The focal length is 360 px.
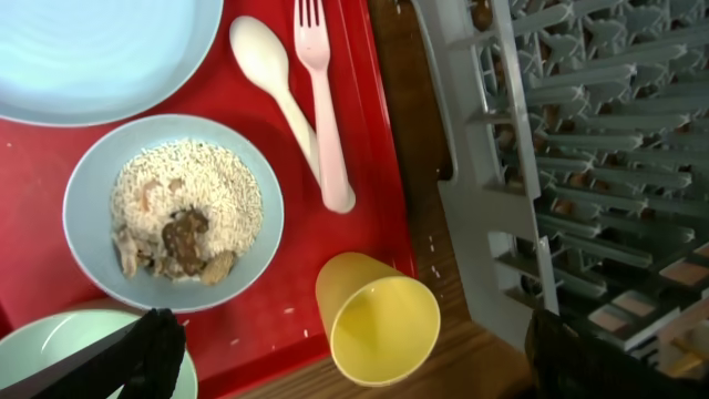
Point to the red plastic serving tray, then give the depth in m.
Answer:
(33,188), 0.223 m

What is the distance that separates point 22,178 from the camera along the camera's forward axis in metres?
0.221

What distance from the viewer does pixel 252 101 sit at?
0.840 ft

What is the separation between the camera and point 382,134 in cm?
28.2

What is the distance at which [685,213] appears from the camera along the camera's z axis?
360 mm

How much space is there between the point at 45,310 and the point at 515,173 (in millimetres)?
333

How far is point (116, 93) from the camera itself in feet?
0.742

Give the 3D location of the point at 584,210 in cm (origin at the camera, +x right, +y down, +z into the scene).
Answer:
(23.5, 0.9, 36.5)

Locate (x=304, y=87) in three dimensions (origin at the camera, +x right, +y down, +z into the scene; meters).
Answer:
(-0.038, -0.084, 0.265)

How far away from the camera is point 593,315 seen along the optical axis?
1.059 ft

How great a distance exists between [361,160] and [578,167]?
0.164m

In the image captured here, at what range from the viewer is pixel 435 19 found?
0.801 feet

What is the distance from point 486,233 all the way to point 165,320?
0.823 feet

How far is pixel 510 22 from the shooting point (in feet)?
0.661

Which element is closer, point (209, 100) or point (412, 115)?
point (209, 100)

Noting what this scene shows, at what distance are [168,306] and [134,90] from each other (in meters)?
0.139

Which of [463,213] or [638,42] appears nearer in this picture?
[463,213]

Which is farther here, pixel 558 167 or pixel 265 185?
pixel 558 167

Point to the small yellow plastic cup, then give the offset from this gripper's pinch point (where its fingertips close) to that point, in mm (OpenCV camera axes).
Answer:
(377, 323), offset (17, 57, 171)
